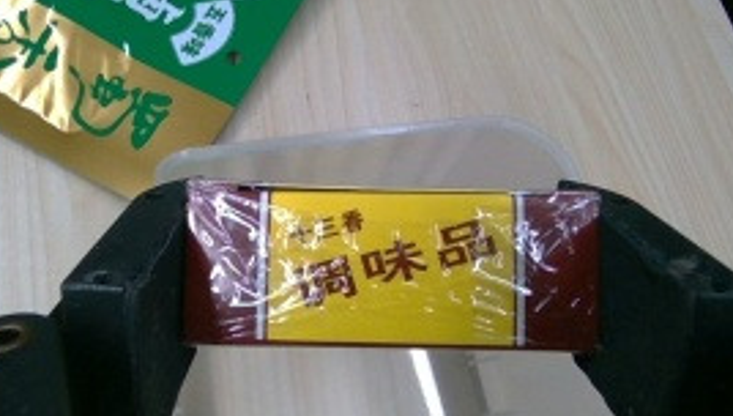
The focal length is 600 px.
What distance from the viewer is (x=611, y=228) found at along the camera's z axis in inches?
3.31

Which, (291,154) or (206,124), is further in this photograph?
(206,124)

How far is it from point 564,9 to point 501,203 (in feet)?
0.956

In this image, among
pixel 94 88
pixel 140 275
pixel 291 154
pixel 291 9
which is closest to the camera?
pixel 140 275

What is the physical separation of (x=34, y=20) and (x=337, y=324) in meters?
0.245

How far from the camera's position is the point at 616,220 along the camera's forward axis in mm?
84

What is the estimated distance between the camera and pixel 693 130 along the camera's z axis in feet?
1.075

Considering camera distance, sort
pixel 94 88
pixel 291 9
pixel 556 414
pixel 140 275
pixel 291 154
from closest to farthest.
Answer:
pixel 140 275 → pixel 291 154 → pixel 556 414 → pixel 94 88 → pixel 291 9

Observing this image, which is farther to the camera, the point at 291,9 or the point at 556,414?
the point at 291,9

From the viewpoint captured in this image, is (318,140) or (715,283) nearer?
(715,283)

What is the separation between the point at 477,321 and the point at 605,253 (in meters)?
0.020

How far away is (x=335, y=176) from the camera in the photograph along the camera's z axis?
0.190m

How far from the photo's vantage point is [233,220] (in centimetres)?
8.2

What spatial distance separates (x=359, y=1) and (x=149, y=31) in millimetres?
110

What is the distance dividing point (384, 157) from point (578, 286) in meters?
0.109

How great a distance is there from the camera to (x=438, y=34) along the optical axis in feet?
1.025

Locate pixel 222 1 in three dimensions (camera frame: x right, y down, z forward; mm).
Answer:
(-70, -100, 278)

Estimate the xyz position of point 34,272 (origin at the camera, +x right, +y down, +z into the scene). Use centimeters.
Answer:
(-13.3, 2.6, 22.9)

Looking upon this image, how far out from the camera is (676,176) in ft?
1.033

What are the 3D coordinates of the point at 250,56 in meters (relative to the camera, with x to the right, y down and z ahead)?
(-0.054, -0.071, 0.270)

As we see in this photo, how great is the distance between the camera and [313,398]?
0.781 feet

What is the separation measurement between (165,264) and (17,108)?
217 millimetres

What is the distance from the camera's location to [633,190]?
30.6 cm
